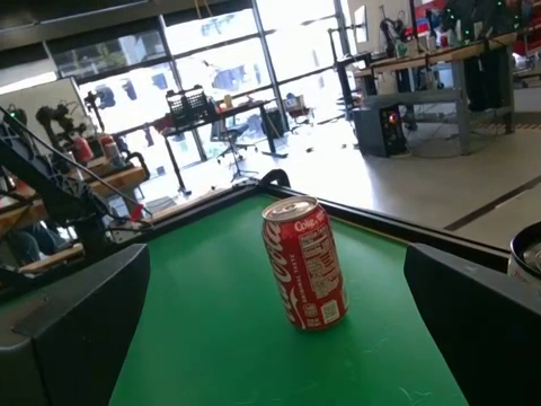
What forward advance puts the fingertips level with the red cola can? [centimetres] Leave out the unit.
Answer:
18.9
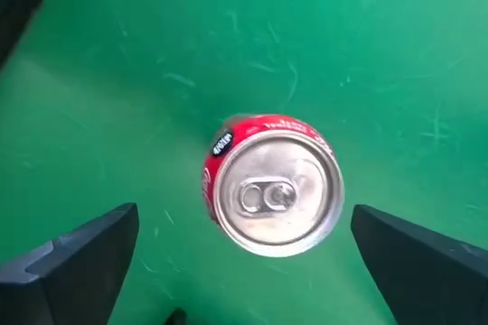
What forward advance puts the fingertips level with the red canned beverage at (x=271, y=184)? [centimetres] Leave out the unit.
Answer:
1.5
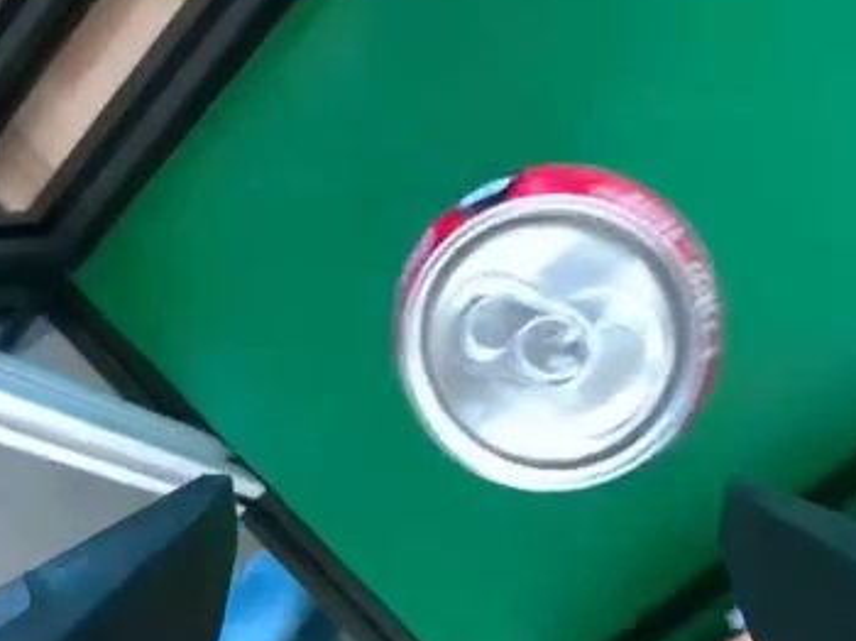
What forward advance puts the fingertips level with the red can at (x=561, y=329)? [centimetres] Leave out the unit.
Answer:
4.1
